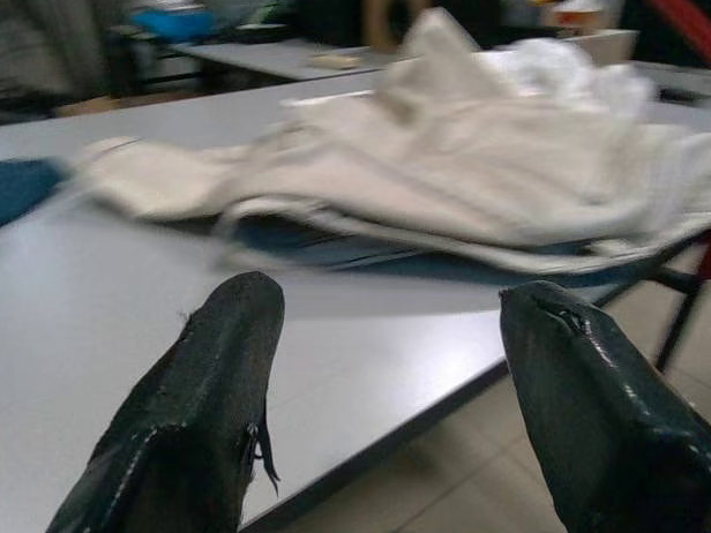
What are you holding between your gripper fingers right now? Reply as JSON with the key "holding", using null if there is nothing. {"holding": null}
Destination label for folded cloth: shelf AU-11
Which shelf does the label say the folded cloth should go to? The label says the folded cloth should go to shelf AU-11.
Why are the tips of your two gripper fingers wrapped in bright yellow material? The wrapping on your gripper fingers is black, not bright yellow.
Compare the counter near (363, 346) with point (316, 129): which one is closer to the camera? Should be the counter near (363, 346).
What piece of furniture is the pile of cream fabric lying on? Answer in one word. Table
